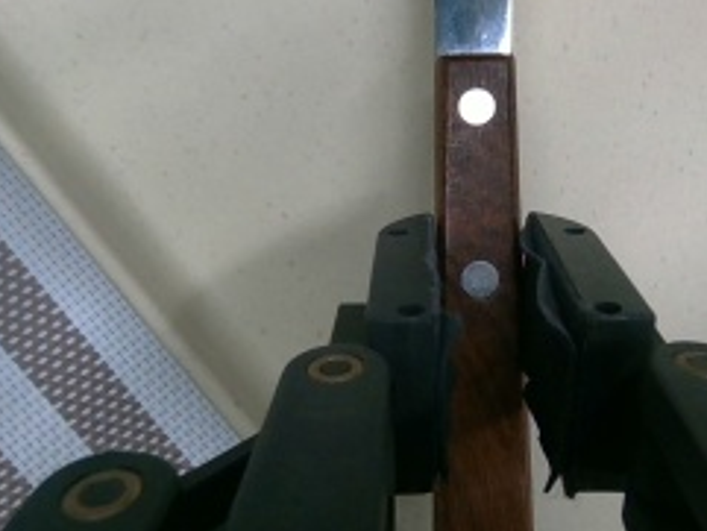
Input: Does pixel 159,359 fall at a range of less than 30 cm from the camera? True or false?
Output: True.
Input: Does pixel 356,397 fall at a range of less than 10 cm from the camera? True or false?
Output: True.
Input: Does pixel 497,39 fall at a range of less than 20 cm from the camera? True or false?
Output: True.
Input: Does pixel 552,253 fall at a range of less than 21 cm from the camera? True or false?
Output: True.
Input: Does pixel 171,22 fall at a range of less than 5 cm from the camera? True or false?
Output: False.
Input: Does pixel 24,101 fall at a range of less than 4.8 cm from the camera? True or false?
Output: False.
